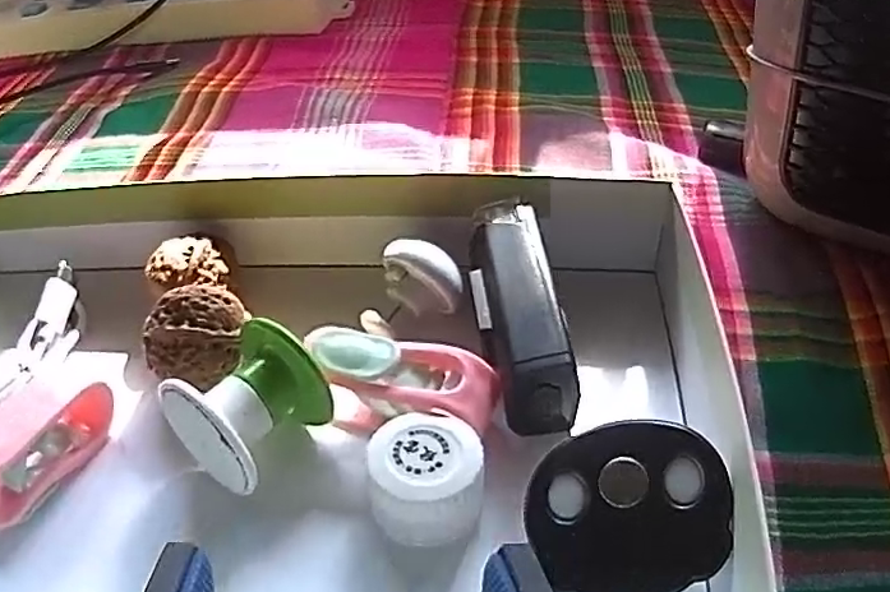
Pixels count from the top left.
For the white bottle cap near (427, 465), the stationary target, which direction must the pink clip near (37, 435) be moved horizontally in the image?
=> right
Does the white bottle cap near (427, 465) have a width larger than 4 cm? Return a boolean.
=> false
